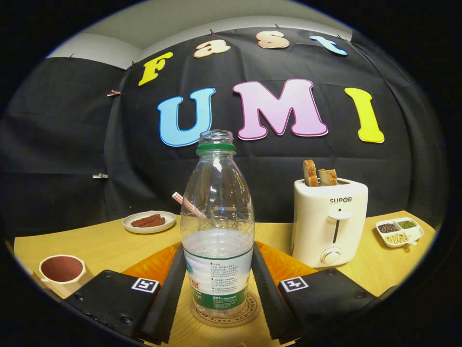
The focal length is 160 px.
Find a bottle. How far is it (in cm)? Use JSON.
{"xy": [217, 222], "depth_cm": 10.1}
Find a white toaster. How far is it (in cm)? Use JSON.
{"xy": [330, 205], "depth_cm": 17.7}
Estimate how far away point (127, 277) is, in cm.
6.4
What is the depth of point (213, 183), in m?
0.107
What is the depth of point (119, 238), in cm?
39.1
